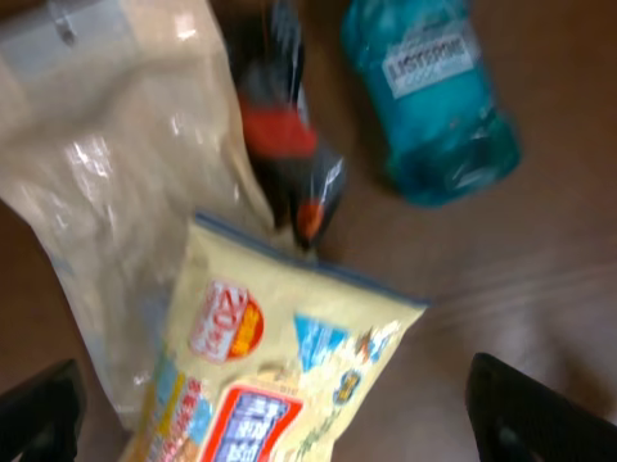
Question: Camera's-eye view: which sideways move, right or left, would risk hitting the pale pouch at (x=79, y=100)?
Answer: left

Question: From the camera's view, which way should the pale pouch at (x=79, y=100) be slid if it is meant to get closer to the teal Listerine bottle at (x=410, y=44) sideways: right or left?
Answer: right

